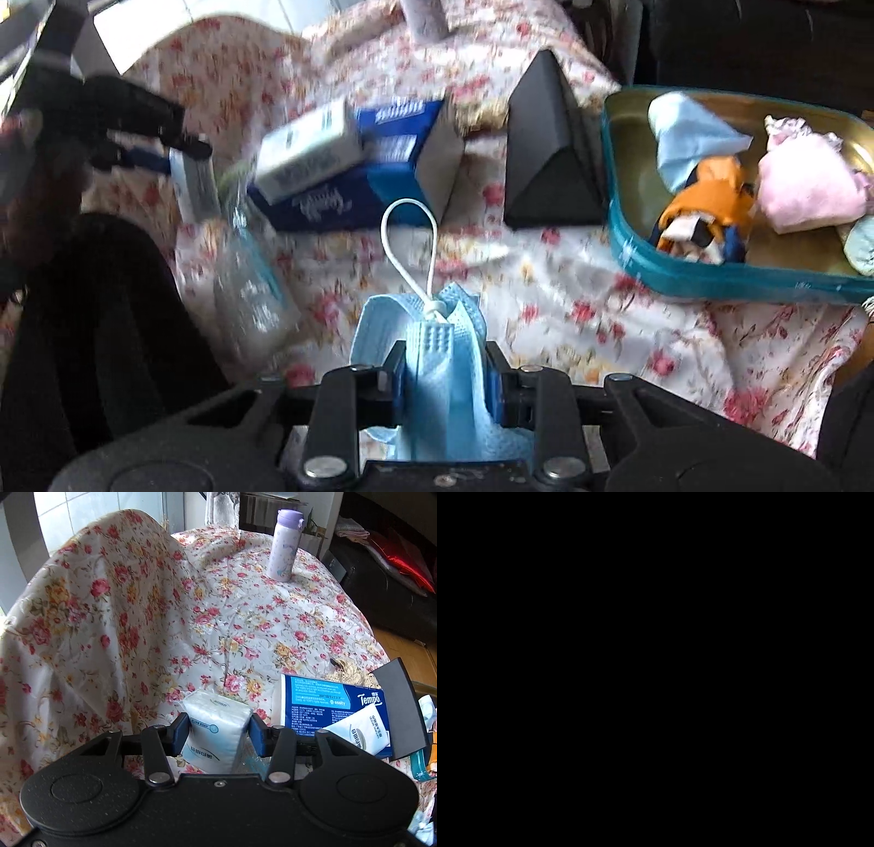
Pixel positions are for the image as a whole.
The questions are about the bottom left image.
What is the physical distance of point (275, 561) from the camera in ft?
1.371

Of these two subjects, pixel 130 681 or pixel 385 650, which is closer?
pixel 130 681

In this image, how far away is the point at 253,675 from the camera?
0.286 meters

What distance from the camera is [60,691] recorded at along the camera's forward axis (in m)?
0.128

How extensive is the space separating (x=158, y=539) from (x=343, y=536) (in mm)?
1186

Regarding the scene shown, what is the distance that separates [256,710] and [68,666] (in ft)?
0.721

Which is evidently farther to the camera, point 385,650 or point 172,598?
point 385,650

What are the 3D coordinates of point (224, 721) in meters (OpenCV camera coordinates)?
(0.002, 0.033, 0.131)

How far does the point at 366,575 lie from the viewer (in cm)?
73.3

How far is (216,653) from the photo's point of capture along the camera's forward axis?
1.015 feet

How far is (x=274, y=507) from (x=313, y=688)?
80.2cm

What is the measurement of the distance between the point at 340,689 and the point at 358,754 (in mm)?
167

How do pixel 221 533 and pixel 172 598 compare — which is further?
pixel 221 533

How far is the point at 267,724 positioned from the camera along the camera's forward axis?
247 mm

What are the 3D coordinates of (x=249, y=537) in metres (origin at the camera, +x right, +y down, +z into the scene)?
(0.094, -0.435, 0.563)

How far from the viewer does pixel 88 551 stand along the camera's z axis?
0.168 metres

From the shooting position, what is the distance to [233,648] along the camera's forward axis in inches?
12.48
